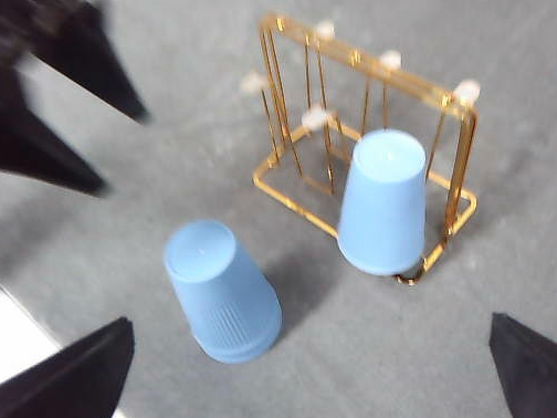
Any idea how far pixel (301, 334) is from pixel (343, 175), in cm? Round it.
20cm

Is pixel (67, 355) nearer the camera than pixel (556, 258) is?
yes

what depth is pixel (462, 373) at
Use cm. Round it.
42cm

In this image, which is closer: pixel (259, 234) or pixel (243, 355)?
pixel (243, 355)

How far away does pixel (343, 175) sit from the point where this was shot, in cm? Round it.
57cm

